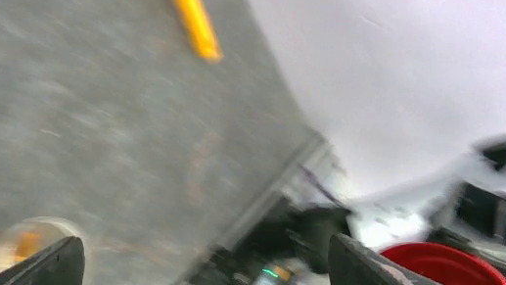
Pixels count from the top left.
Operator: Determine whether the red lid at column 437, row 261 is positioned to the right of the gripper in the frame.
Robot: yep
